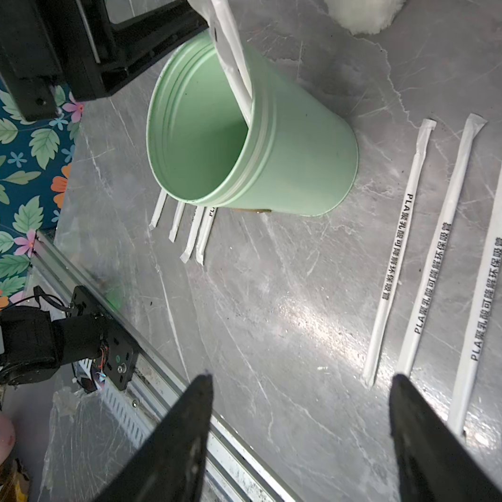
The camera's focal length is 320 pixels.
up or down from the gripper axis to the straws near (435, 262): down
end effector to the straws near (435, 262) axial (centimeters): 15.6
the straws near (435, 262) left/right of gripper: right
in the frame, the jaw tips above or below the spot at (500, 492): above
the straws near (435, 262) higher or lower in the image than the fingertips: higher
